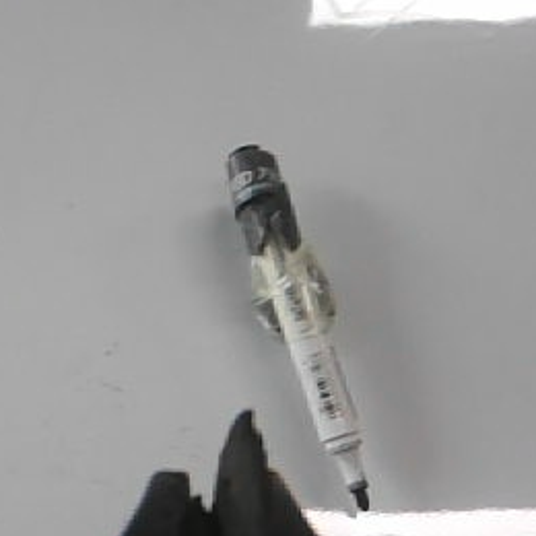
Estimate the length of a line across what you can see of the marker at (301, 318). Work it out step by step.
Actual span ≈ 12.1 cm
Edge pixels: (231, 155), (362, 460)
Span in pixels = √((362 - 231)² + (460 - 155)²) = 332 px
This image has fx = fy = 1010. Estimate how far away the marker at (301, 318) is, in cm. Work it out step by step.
Depth = focal length · actual span / span in pixels = 1010 · 12.1 / 332 = 36.8 cm
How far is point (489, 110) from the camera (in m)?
0.41
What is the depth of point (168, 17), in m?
0.42
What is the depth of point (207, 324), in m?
0.39
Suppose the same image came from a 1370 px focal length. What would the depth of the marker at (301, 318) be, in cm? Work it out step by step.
Depth = focal length · actual span / span in pixels = 1370 · 12.1 / 332 = 49.9 cm
